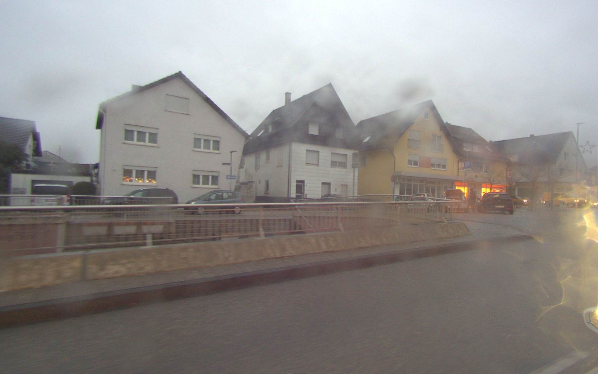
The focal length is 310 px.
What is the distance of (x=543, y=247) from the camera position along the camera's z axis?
816 cm

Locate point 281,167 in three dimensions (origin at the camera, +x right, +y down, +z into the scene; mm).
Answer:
(-2055, -2157, 31760)

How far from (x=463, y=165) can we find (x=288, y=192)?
15.9m

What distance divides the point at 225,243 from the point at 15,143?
821 inches

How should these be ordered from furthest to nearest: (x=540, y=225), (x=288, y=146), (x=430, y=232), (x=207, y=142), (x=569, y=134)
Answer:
(x=569, y=134) > (x=288, y=146) > (x=207, y=142) > (x=540, y=225) > (x=430, y=232)

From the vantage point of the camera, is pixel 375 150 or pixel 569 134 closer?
pixel 375 150

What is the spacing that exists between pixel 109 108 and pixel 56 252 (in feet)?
43.3

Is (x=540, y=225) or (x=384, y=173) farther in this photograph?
(x=384, y=173)

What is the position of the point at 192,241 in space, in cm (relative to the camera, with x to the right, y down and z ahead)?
(-470, 218, 1330)

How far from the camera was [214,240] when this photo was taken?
1384 centimetres

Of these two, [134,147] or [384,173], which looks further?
[384,173]

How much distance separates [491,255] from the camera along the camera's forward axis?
6989mm

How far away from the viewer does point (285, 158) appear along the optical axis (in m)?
31.1

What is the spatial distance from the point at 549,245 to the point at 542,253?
1464mm

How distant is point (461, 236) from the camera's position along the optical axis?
9.11 meters

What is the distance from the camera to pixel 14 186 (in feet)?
70.6

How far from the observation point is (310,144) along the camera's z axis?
31381mm

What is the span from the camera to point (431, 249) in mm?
7484

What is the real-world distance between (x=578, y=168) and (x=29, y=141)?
8231 centimetres

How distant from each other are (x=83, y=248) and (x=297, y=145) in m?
21.7

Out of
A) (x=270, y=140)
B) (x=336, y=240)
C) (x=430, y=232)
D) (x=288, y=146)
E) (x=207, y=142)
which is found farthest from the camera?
(x=270, y=140)

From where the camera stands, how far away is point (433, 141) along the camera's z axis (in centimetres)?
3919

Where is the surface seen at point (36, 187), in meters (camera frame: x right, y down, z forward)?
(-15.57, -0.11, 18.01)
